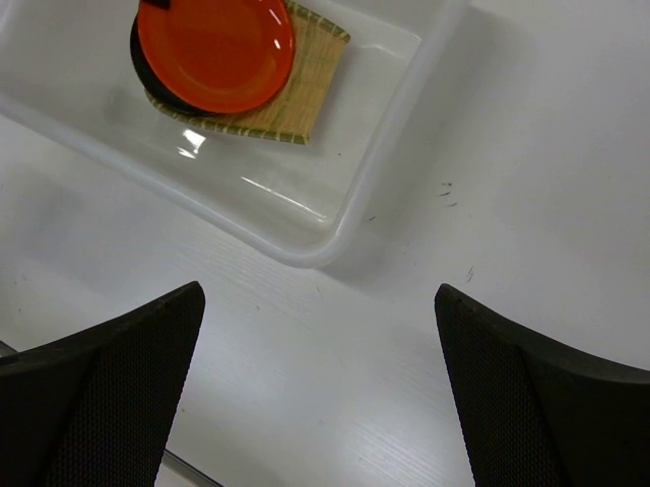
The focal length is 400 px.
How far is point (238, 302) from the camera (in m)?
0.45
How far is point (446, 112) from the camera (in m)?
0.43
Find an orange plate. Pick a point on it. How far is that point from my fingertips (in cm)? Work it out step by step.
Where the fingertips would meet: pixel (318, 291), depth: about 14.9 cm
Orange plate: pixel (219, 53), depth: about 41.6 cm
Ahead = object depth - fingertip depth = 41.6 - 14.9 = 26.7 cm
Right of the fingertips: about -11.4 cm
Down from the fingertips: about -21.6 cm
Straight-line distance = sqrt(ahead^2 + right^2 + down^2) = sqrt(26.7^2 + (-11.4)^2 + (-21.6)^2) = 36.2 cm
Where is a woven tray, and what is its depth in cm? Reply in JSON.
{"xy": [285, 121], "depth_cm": 41.6}
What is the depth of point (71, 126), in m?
0.35
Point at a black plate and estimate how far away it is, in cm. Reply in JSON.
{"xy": [152, 83], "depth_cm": 40.9}
